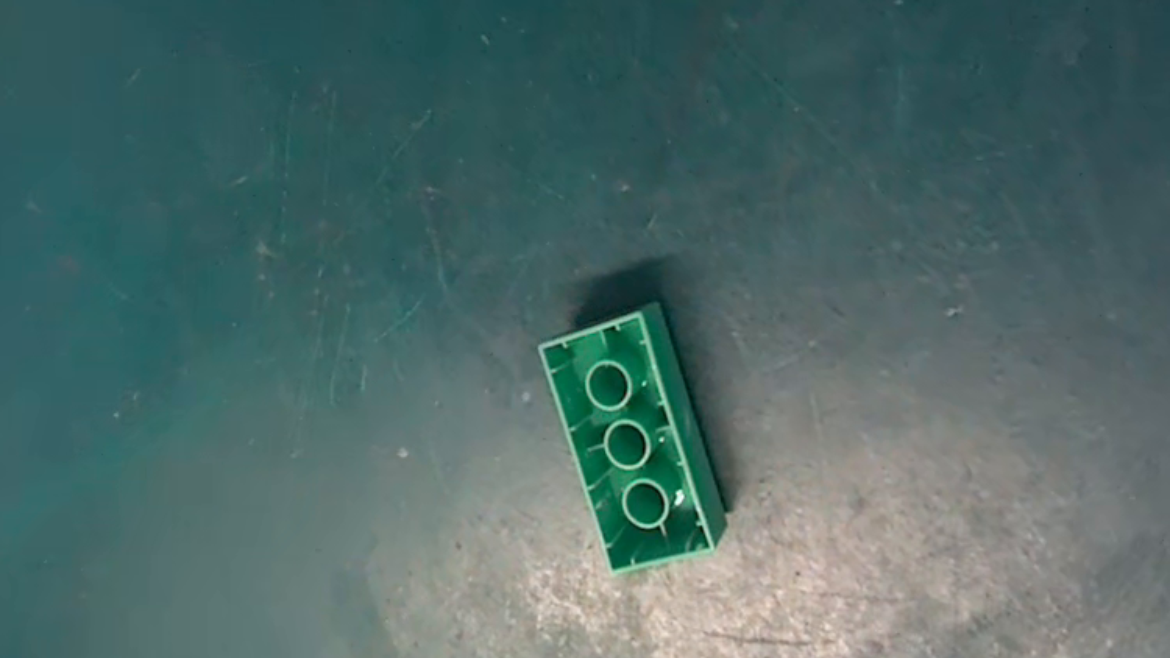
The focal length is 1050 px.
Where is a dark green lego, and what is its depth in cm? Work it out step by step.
Location: (620, 396)
Opposite edges: (578, 459), (695, 422)
Apparent size = √((695 - 578)² + (459 - 422)²) = 123 px
Physical size ≈ 3.5 cm
Distance from the camera = focal length × physical size / apparent size = 1050 × 3.5 / 123 = 29.9 cm
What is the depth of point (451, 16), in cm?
31.0
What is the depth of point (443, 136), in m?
0.316
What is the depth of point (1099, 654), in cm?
27.0
